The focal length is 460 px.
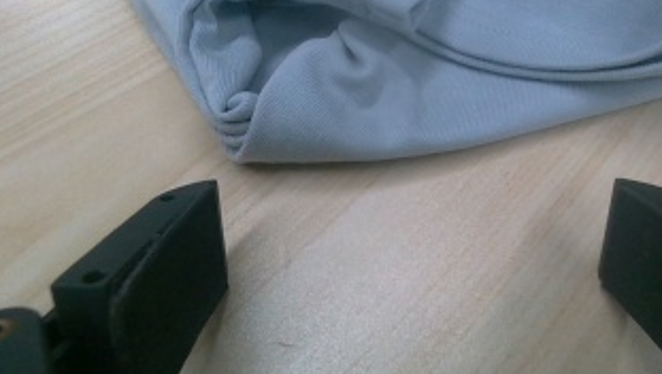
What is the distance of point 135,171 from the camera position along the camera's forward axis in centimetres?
12.1

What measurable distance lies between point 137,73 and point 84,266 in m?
0.093

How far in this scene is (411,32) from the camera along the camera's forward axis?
0.393 ft

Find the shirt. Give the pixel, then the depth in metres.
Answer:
(343, 79), 0.113 metres

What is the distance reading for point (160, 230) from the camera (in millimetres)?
71

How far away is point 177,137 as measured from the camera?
0.127 meters

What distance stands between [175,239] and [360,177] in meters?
0.054

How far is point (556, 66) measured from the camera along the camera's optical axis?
0.117 meters

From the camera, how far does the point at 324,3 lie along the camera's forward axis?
0.109 meters

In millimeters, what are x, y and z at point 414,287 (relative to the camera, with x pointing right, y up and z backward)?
(18, -22, -99)

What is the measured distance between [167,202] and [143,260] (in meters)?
0.015

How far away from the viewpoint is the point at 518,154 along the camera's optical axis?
117 mm

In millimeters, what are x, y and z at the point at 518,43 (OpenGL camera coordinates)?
(52, 40, -123)

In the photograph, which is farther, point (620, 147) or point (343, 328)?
point (620, 147)

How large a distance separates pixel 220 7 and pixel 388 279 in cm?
7.5

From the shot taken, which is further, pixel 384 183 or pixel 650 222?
pixel 384 183

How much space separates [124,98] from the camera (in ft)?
0.447

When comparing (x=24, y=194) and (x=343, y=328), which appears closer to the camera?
(x=343, y=328)
